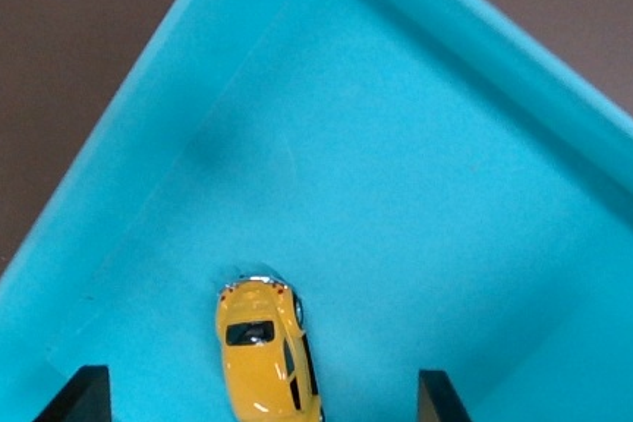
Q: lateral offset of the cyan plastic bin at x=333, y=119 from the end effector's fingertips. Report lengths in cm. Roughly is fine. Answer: right 3 cm
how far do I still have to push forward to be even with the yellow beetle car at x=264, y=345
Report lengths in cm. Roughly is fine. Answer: 13 cm
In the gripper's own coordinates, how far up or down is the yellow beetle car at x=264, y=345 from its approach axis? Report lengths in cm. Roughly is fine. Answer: down 4 cm
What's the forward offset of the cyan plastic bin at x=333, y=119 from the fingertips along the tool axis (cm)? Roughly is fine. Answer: 14 cm
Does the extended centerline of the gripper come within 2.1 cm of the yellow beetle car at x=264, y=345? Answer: no
